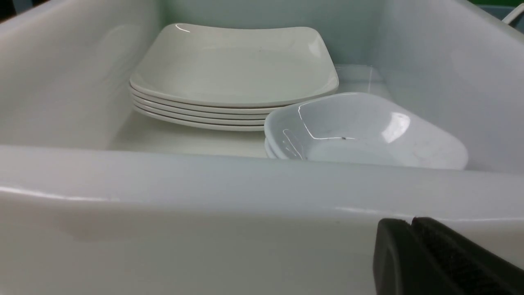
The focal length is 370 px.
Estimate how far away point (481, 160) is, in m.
0.29
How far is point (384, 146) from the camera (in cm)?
27.7
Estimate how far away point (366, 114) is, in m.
0.29
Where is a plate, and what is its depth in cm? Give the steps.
Location: (210, 66)
Edge pixels: (139, 63), (335, 69)
Size in the image = √((335 - 139)² + (69 - 63)²) = 196 px
Real size ≈ 23.7 cm
Depth = focal length · real size / size in the image = 370 · 23.7 / 196 = 44.7 cm
